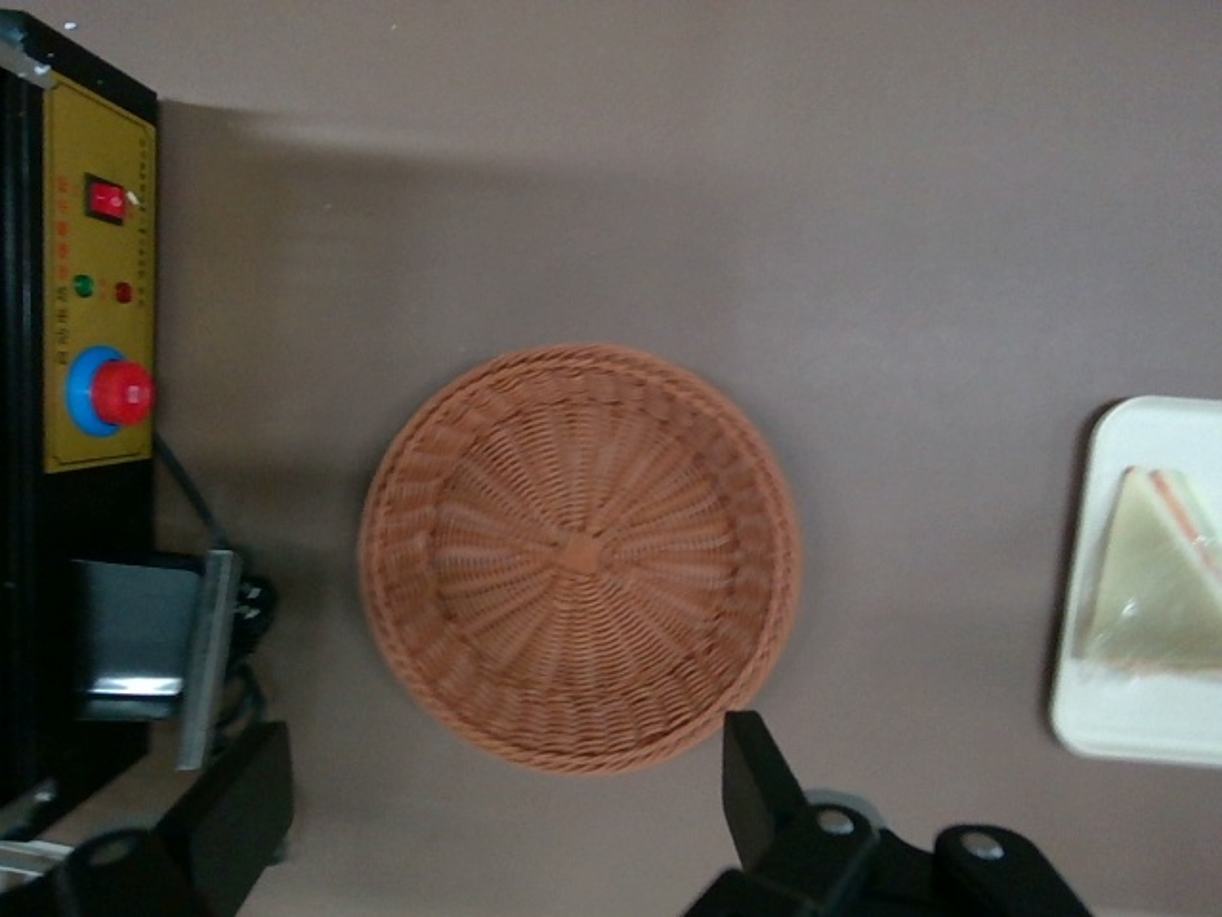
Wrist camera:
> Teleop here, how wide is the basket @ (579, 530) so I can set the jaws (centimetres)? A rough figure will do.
29
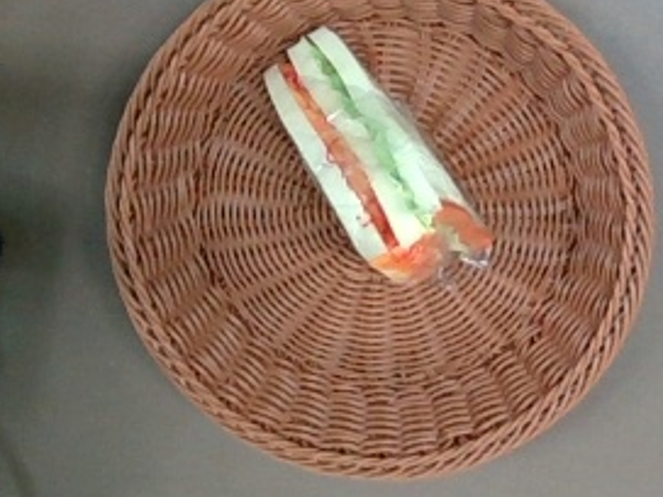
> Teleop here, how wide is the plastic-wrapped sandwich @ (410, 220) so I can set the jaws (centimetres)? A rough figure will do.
5
